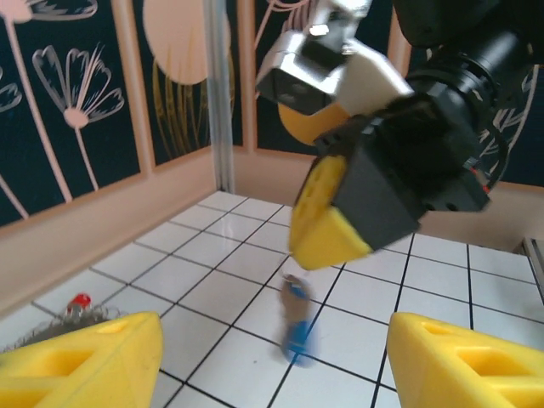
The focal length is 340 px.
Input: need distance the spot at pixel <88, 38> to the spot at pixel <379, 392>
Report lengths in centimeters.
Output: About 67.5 centimeters
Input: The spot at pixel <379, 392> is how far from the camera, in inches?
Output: About 14.8 inches
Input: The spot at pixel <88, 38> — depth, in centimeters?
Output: About 55.8 centimeters
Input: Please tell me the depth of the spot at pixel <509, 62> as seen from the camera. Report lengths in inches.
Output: About 7.9 inches
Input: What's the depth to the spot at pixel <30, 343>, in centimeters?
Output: About 43.5 centimeters
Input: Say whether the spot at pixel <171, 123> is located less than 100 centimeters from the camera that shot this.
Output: Yes
